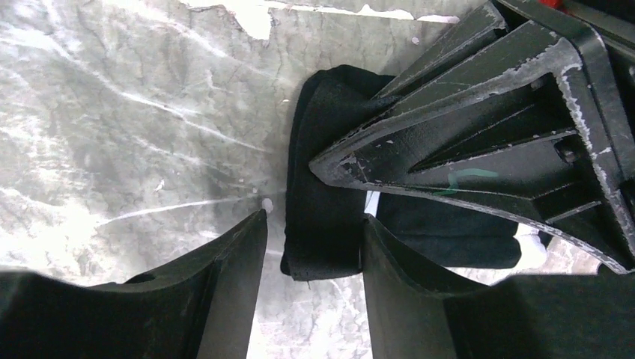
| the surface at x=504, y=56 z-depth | 8.3 cm |
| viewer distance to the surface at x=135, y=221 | 13.8 cm |
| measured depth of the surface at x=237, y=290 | 10.0 cm |
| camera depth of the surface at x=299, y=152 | 12.5 cm |
